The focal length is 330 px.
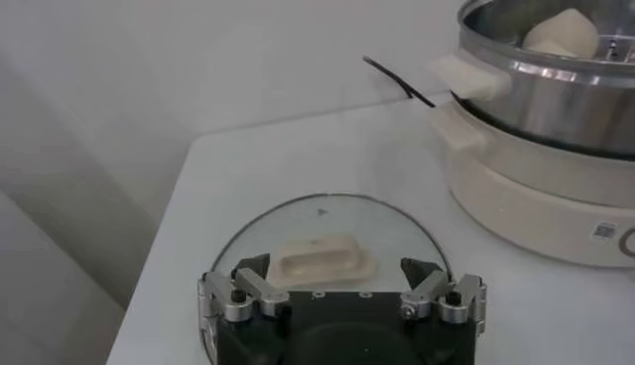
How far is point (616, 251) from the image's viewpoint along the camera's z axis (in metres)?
0.315

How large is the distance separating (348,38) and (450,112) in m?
0.298

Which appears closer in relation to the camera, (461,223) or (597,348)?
(597,348)

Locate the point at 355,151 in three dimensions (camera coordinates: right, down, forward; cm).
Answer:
(6.2, -5.6, 55.7)

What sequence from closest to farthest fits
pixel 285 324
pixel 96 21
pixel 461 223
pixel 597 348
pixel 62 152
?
pixel 285 324 < pixel 597 348 < pixel 461 223 < pixel 96 21 < pixel 62 152

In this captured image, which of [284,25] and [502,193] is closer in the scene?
[502,193]

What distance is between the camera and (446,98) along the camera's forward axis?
2.144 ft

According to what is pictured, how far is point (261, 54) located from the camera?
58.3 cm

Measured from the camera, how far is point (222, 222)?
0.474 metres

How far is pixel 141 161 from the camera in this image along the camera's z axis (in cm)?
68.3

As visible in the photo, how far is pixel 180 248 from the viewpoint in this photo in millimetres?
449

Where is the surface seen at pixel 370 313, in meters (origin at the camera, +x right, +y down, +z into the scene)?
(0.024, 0.062, 0.155)

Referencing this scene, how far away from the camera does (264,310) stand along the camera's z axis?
15.9cm

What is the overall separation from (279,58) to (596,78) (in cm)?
47.4

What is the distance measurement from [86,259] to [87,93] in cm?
47.4

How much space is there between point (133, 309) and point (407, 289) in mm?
322

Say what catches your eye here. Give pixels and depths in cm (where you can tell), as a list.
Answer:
- glass lid (326, 223)
- steamer (557, 109): 26.3 cm

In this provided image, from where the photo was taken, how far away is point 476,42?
30.0 cm
